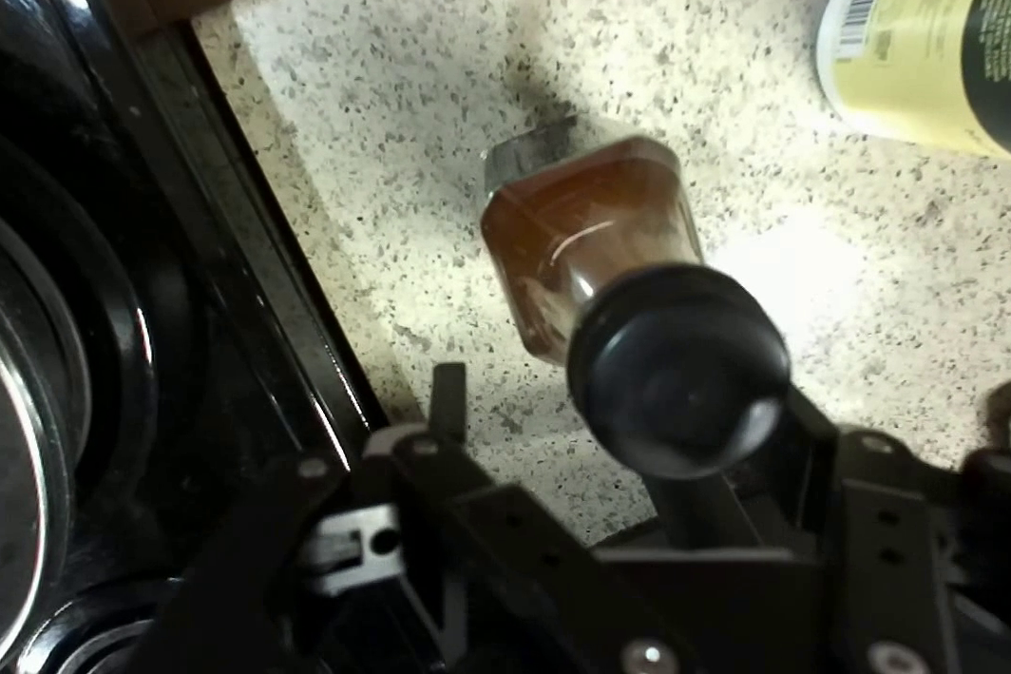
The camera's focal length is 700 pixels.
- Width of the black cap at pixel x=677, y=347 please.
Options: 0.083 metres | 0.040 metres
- 0.040 metres
